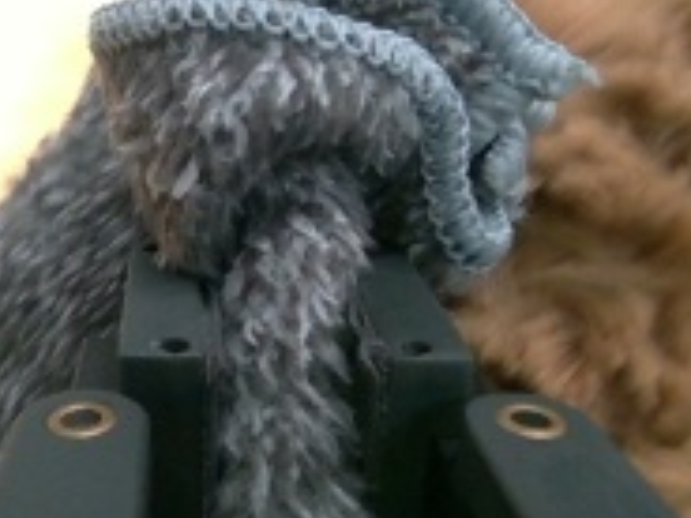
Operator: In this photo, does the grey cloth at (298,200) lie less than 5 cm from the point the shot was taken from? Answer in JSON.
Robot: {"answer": false}
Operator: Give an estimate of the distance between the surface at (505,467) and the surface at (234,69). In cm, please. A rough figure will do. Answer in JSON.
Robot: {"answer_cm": 6}
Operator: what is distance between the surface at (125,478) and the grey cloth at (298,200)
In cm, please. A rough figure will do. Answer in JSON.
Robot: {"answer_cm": 5}
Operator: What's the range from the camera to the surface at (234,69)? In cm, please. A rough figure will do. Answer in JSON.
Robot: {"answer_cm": 10}
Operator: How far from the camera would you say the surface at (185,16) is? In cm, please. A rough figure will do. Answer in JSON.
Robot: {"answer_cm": 10}
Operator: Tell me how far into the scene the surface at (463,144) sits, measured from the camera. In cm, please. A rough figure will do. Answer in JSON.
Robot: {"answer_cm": 11}
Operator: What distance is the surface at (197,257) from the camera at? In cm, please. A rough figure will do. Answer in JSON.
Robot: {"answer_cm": 10}
